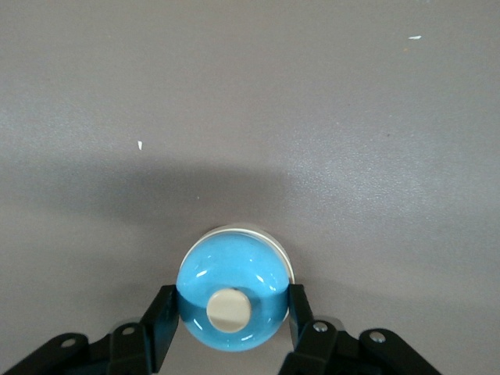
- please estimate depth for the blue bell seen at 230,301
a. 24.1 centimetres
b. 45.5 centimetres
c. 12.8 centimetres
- c. 12.8 centimetres
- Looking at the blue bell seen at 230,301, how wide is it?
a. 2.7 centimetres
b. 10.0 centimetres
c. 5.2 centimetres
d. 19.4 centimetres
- c. 5.2 centimetres
